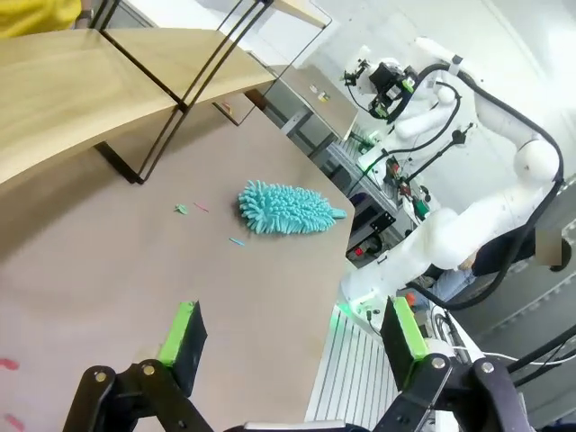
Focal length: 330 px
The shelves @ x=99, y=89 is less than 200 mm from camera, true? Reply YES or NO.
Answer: NO
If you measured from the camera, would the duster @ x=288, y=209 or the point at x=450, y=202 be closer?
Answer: Looks like the duster @ x=288, y=209.
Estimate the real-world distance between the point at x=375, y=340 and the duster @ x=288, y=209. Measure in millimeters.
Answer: Straight line: 536 mm.
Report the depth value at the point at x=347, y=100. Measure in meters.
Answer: Depth: 2.529 m.
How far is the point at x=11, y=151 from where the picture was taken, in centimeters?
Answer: I'd say 18.7 cm.
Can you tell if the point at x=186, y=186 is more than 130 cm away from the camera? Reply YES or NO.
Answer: NO
